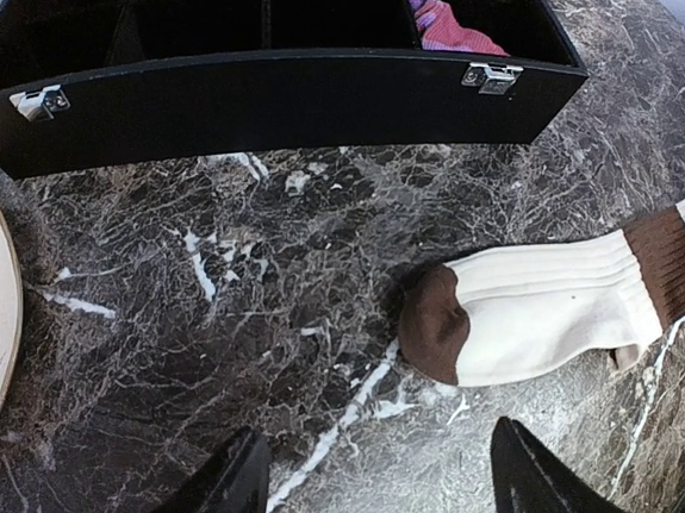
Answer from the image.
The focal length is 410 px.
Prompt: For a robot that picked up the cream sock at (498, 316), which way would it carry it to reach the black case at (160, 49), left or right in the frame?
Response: Left.

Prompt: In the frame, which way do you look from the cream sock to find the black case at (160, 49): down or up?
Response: Up.

